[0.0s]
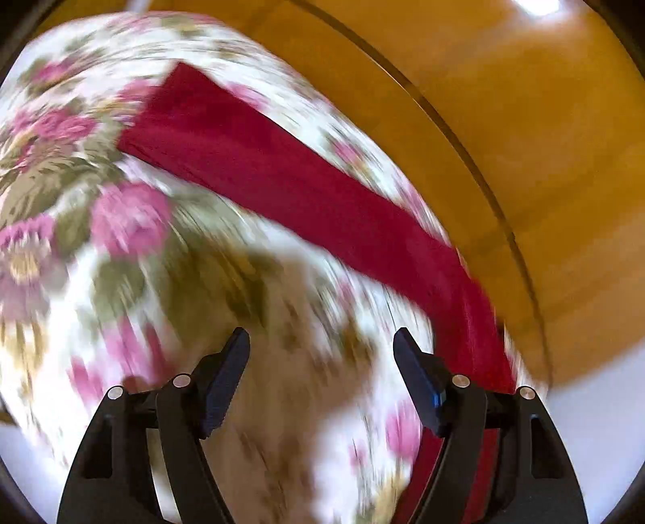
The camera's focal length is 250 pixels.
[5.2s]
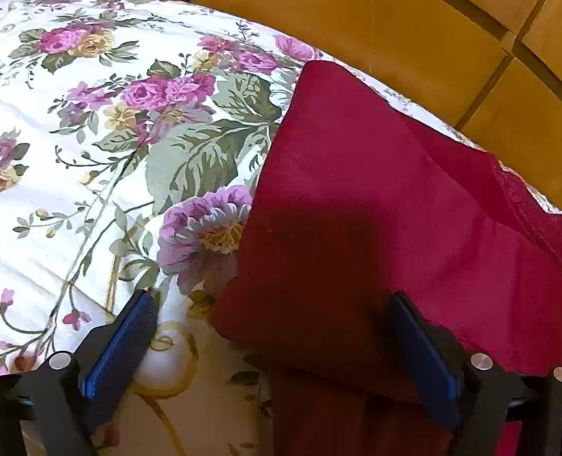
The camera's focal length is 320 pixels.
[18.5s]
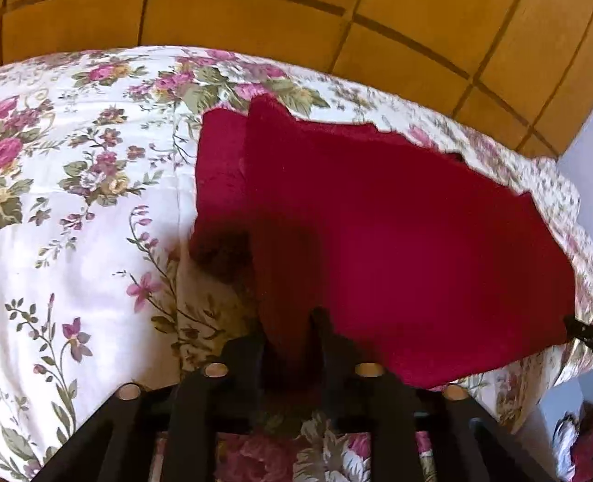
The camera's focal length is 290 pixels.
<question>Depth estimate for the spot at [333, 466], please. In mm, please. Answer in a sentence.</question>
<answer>The spot at [333, 466] has a depth from the camera of 98 mm.</answer>
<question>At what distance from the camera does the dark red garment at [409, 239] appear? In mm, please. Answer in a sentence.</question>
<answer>By my estimate, the dark red garment at [409, 239] is 182 mm from the camera.</answer>
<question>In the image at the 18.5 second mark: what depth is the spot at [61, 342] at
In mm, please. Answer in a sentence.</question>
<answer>The spot at [61, 342] appears at a camera distance of 89 mm.</answer>
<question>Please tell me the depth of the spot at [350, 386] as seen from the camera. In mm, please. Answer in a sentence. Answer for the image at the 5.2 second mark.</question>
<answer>In camera coordinates, the spot at [350, 386] has a depth of 94 mm.</answer>
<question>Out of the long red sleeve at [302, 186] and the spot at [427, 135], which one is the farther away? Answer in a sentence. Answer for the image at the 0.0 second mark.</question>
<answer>Between the spot at [427, 135] and the long red sleeve at [302, 186], the one that lies farther from the camera is the spot at [427, 135].</answer>
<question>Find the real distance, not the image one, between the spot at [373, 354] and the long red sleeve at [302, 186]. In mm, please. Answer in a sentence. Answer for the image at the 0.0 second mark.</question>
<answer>Measured point to point, the spot at [373, 354] and the long red sleeve at [302, 186] are 143 mm apart.</answer>
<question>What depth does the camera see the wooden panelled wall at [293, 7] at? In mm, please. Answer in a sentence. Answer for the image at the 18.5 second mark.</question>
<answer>From the lens, the wooden panelled wall at [293, 7] is about 409 mm away.</answer>
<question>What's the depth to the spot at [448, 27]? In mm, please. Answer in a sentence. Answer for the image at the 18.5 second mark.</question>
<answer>The spot at [448, 27] lies at roughly 444 mm from the camera.</answer>
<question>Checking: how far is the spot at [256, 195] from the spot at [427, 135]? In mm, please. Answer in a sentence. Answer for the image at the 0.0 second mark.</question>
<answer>The spot at [427, 135] lies at a distance from the spot at [256, 195] of about 450 mm.</answer>
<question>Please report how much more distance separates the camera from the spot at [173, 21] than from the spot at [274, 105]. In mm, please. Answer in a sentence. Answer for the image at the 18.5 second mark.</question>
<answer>Subtracting the depth of the spot at [274, 105] from that of the spot at [173, 21] gives 160 mm.</answer>
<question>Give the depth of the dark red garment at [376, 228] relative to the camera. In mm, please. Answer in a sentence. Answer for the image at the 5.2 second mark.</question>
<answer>The dark red garment at [376, 228] lies at roughly 129 mm from the camera.</answer>
